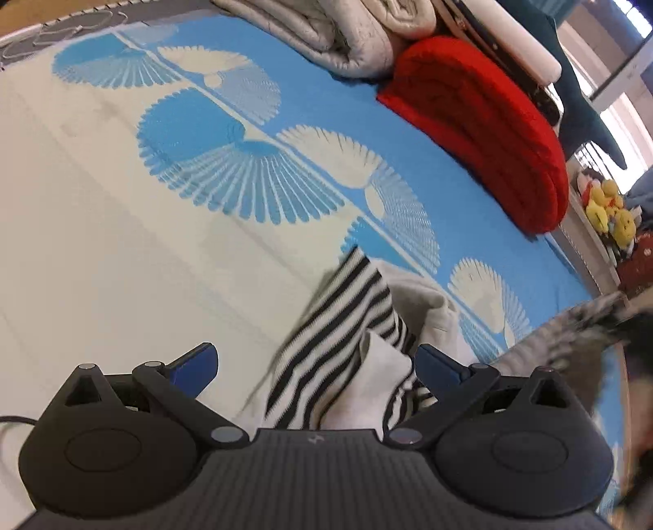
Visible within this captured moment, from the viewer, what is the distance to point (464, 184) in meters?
0.598

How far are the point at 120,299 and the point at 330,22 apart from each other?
0.695 meters

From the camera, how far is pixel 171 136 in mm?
287

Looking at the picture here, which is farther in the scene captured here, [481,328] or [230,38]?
[230,38]

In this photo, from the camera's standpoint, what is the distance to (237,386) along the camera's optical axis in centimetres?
20.4

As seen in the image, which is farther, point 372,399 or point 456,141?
point 456,141

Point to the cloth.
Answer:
(571, 330)

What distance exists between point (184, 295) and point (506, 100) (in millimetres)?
674

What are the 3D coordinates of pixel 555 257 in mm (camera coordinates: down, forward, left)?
(-45, 745, -746)

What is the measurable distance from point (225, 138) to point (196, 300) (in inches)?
8.11

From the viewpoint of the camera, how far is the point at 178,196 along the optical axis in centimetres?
25.7

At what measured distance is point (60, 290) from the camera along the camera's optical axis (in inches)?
6.59

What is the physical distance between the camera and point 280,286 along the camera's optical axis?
0.262 meters

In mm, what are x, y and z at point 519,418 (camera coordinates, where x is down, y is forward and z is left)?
(36, 56, -49)

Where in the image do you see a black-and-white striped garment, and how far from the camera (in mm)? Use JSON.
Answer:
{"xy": [338, 326], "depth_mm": 237}

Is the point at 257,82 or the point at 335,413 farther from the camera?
the point at 257,82

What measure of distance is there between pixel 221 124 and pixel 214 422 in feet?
1.178

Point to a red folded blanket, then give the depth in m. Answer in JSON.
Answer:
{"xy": [482, 126], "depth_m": 0.549}

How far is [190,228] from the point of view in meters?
0.248

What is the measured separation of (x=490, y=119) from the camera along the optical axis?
1.715 ft
